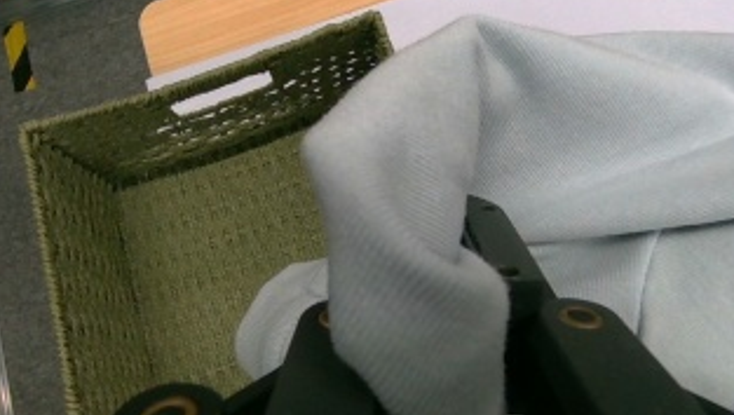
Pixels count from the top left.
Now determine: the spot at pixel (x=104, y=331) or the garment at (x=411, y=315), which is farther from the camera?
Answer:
The spot at pixel (x=104, y=331).
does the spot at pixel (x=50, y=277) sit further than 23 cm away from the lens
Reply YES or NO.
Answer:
YES.
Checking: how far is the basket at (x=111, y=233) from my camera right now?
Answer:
41.8 cm.
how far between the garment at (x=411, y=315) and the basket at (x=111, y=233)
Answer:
41.5 cm.
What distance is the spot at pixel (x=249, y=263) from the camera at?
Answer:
42.8 cm.
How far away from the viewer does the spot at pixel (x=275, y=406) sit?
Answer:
6.0 cm.
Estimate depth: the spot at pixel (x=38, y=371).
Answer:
106.2 cm.
